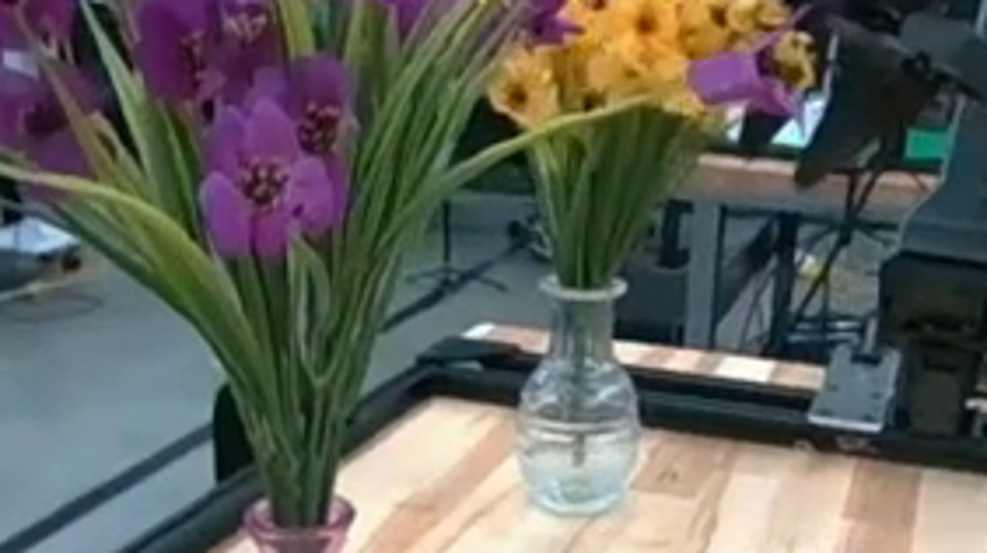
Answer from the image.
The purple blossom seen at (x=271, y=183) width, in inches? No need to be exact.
1 in

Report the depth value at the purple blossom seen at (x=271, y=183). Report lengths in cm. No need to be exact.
24 cm

